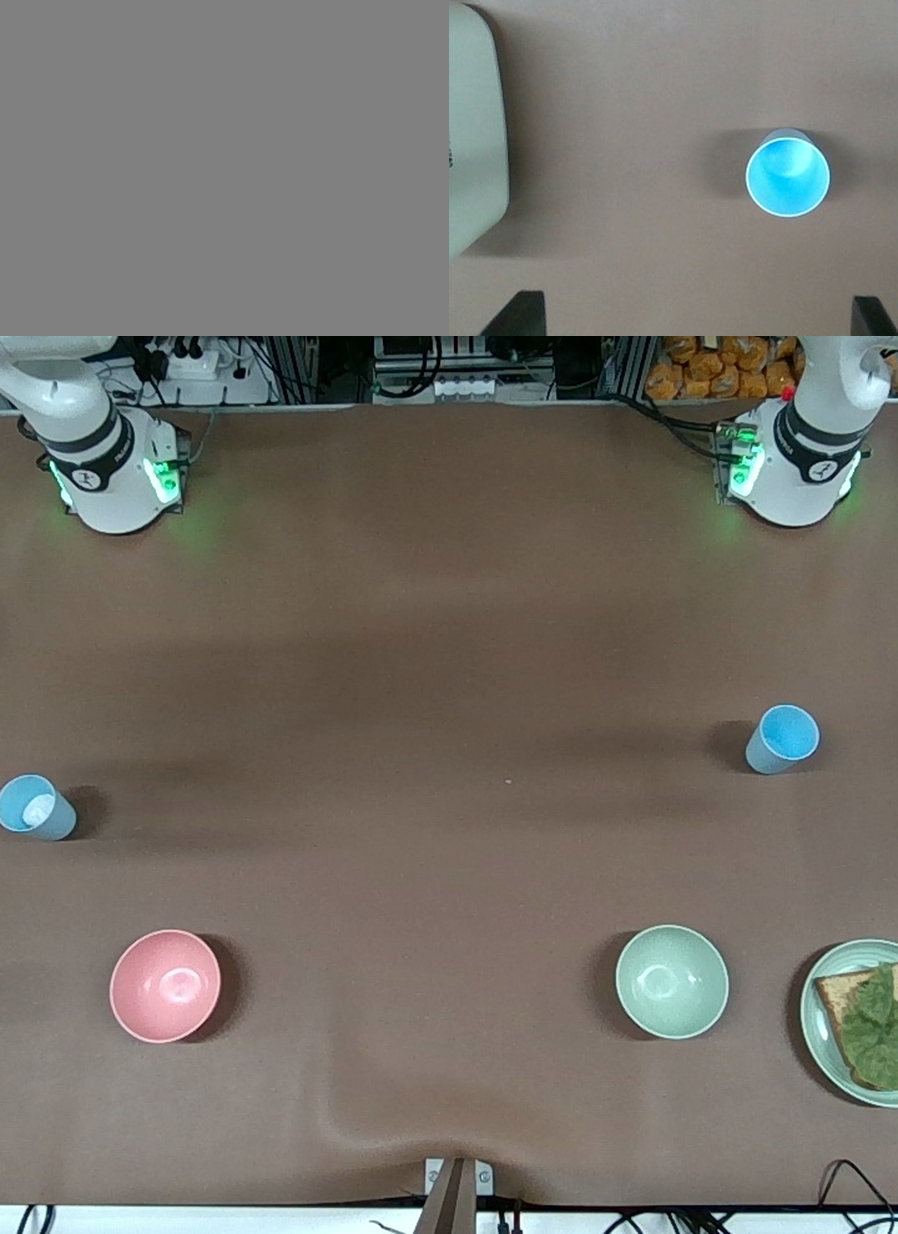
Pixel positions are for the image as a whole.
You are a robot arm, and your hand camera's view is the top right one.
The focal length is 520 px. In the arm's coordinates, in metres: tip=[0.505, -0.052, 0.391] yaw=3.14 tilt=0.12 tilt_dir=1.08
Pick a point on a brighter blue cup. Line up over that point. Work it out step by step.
Brighter blue cup: at (788, 175)
Spot straight below the gripper: (742, 114)
Offset right in the image ≈ 0.048 m
Offset up in the image ≈ -0.066 m
Image right, in the arm's axes = (cos(yaw), sin(yaw)) = (cos(3.14), sin(3.14)) = (-1.000, 0.002)
Image up, in the arm's axes = (-sin(yaw), cos(yaw)) = (-0.002, -1.000)
Move = offset right * image right + offset up * image up = 0.048 * (-1.000, 0.002) + (-0.066) * (-0.002, -1.000) = (-0.048, 0.066) m
New position = tip + move = (0.505, -0.052) + (-0.048, 0.066) = (0.457, 0.014) m
Length of the move = sqrt((-0.048)^2 + 0.066^2) = 0.082 m
Lined up before the move (within 0.02 m)? 0.082 >= 0.02, so no
